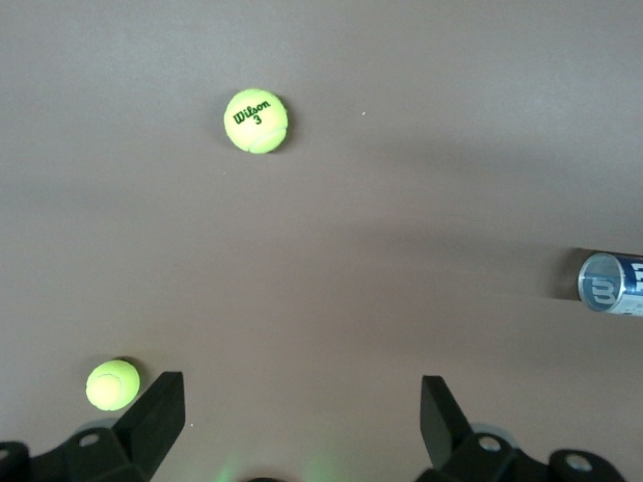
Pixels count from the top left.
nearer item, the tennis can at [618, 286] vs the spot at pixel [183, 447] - The tennis can at [618, 286].
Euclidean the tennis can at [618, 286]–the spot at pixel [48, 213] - 718 millimetres.
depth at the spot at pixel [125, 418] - 120 millimetres.
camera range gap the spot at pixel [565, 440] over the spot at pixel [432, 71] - 173 millimetres.
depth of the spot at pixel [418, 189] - 505 millimetres.
